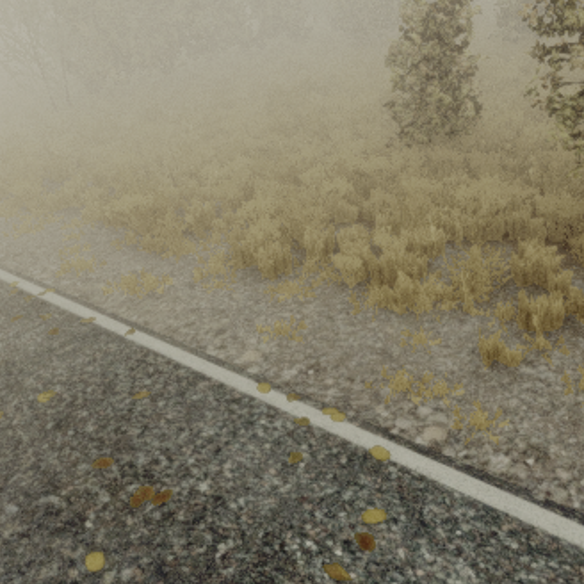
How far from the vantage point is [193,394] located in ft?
16.3

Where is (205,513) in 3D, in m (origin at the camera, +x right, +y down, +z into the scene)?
(-0.57, 1.46, 3.77)

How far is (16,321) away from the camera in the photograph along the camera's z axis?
6.59 m

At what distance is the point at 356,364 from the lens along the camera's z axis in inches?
208

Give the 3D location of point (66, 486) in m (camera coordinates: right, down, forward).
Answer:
(-1.63, 1.41, 4.14)

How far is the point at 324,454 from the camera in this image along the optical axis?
4.13 meters

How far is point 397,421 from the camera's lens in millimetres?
4535

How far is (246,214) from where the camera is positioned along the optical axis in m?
7.98

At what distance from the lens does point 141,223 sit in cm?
889

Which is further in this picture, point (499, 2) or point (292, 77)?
point (292, 77)

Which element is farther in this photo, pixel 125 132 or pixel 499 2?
pixel 499 2

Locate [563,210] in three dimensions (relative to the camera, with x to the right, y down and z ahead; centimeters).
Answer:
(331, -99, 693)

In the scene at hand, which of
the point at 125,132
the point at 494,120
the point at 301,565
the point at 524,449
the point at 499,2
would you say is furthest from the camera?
the point at 499,2

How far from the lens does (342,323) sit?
5.91 metres

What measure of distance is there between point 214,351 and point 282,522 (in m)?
2.39

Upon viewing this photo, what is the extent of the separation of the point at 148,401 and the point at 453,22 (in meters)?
6.77

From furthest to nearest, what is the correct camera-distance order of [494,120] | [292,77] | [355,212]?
1. [292,77]
2. [494,120]
3. [355,212]

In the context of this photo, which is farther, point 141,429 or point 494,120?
point 494,120

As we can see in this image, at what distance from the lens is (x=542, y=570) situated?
124 inches

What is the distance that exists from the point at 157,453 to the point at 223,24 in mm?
22142

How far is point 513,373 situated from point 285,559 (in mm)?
2581

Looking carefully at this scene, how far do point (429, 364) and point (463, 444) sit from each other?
3.35 feet

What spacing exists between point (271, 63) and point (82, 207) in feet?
38.9
